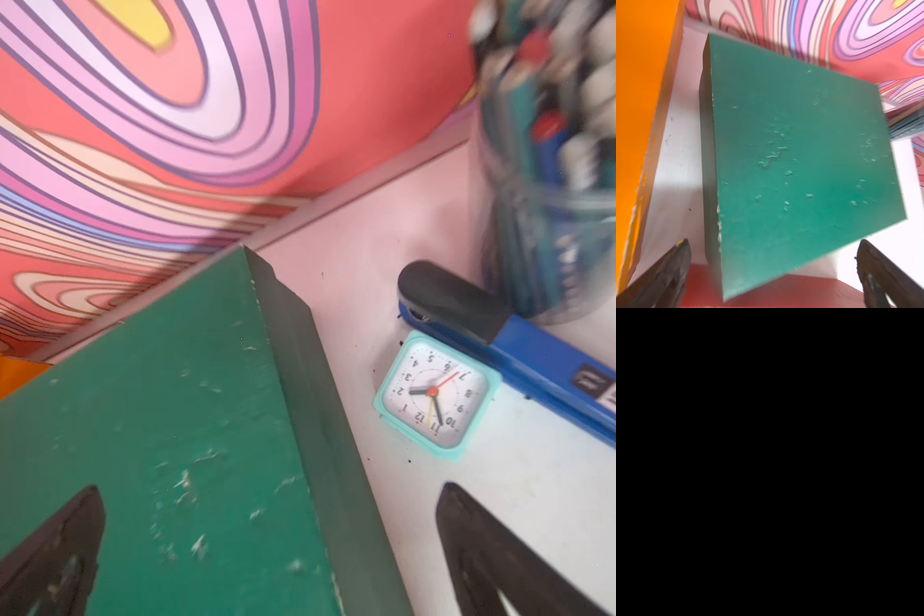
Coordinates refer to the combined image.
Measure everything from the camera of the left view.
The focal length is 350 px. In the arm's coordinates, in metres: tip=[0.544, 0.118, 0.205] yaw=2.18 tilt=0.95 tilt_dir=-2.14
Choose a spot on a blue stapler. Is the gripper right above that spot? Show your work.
Blue stapler: pixel (544, 367)
Spot straight below the gripper: (396, 478)
Gap right in the picture ≈ 0.093 m
Gap up in the picture ≈ 0.056 m
Picture right, in the arm's axes = (cos(yaw), sin(yaw)) = (cos(2.18), sin(2.18)) = (-0.572, 0.820)
Picture up, in the arm's axes = (-sin(yaw), cos(yaw)) = (-0.820, -0.572)
Move = gap right × picture right + gap up × picture up = 0.093 × (-0.572, 0.820) + 0.056 × (-0.820, -0.572) = (-0.099, 0.044) m
Goal = tip + move = (0.544, 0.118) + (-0.099, 0.044) = (0.445, 0.162) m
Length of the move = √((-0.099)² + 0.044²) = 0.108 m
Lined up (within 0.02 m)? 0.108 ≥ 0.02, so no
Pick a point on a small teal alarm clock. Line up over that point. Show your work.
Small teal alarm clock: pixel (431, 394)
Spot straight below the gripper: (396, 478)
Gap right in the picture ≈ 0.032 m
Gap up in the picture ≈ 0.048 m
Picture right, in the arm's axes = (cos(yaw), sin(yaw)) = (cos(2.18), sin(2.18)) = (-0.572, 0.820)
Picture up, in the arm's axes = (-sin(yaw), cos(yaw)) = (-0.820, -0.572)
Move = gap right × picture right + gap up × picture up = 0.032 × (-0.572, 0.820) + 0.048 × (-0.820, -0.572) = (-0.058, -0.001) m
Goal = tip + move = (0.544, 0.118) + (-0.058, -0.001) = (0.486, 0.117) m
Length of the move = √((-0.058)² + (-0.001)²) = 0.058 m
Lined up before the move (within 0.02 m)? 0.058 ≥ 0.02, so no
